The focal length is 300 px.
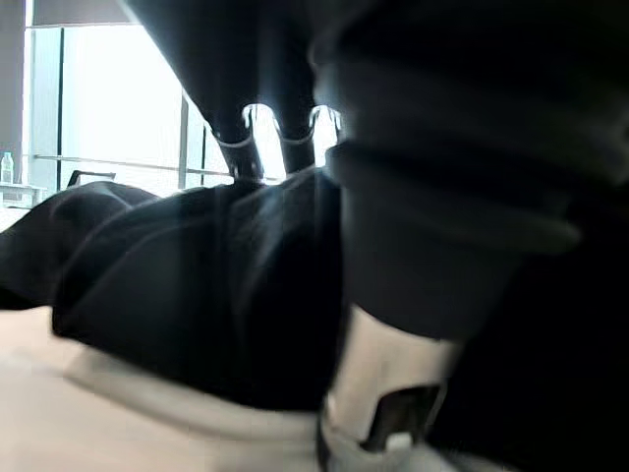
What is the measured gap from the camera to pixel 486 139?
0.051 metres

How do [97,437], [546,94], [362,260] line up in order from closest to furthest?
1. [546,94]
2. [362,260]
3. [97,437]

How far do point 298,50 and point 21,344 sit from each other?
166 mm

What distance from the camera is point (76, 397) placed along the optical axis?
4.14 inches

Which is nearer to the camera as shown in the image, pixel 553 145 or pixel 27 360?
pixel 553 145

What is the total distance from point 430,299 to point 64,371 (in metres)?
0.137

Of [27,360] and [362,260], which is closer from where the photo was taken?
[362,260]

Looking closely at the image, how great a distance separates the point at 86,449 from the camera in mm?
92

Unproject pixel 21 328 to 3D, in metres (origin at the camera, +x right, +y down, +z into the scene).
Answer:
(-0.142, 0.039, 0.139)

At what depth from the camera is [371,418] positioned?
0.077 m

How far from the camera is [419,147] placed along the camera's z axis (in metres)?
0.055

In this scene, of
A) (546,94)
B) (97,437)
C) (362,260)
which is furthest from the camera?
(97,437)

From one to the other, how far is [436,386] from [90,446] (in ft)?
0.349

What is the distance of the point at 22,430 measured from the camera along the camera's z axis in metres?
0.096

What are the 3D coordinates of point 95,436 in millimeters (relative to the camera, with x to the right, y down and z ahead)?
(-73, 61, 95)

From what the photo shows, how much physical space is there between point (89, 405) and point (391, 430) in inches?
4.01

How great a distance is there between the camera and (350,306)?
7.4 centimetres

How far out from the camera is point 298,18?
0.250ft

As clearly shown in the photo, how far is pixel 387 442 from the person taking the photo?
0.080 m

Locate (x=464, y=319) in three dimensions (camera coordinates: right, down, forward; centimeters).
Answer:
(3.2, 1.7, 6.7)

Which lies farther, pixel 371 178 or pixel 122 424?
pixel 122 424

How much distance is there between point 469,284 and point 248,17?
84 mm

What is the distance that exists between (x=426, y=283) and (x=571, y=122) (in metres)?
0.038
